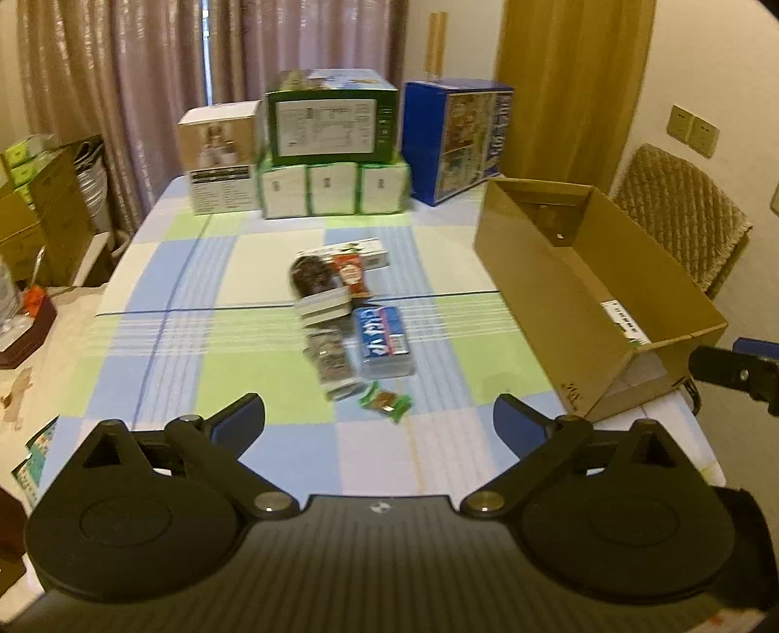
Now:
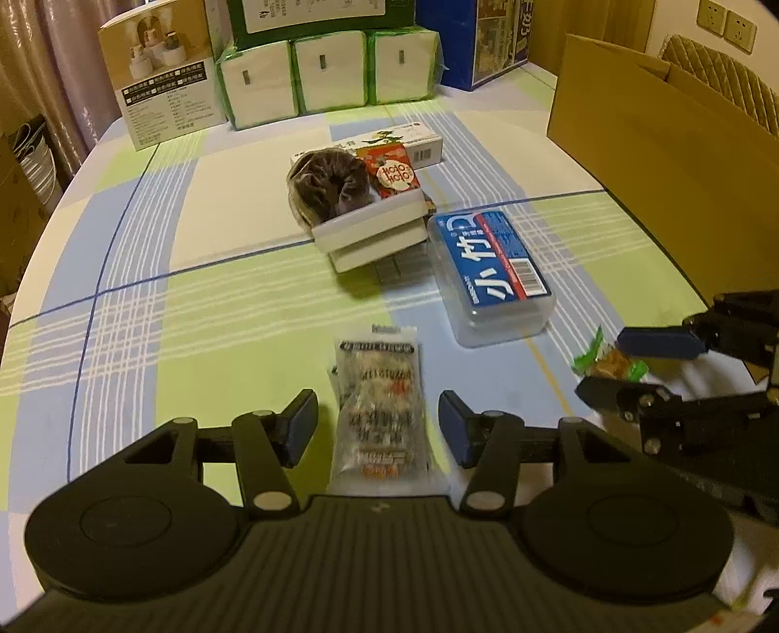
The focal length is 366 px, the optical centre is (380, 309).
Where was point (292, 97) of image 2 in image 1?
[304, 203]
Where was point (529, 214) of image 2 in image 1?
[430, 305]
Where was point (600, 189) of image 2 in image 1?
[494, 290]
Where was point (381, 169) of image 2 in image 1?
[342, 270]
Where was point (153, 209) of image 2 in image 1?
[207, 265]
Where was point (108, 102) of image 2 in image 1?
[161, 143]
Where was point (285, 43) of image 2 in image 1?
[304, 166]
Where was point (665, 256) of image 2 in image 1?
[524, 339]
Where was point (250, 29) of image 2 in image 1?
[281, 154]
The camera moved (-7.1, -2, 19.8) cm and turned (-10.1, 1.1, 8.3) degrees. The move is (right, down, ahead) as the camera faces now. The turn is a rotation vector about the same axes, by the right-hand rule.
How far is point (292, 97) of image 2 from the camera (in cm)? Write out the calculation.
In image 1: (304, 203)
Lens distortion: too large to triangulate
Estimated depth ≈ 34.9 cm
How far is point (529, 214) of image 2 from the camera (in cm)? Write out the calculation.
In image 1: (430, 305)
Lens distortion: too large to triangulate
Estimated depth ≈ 26.5 cm
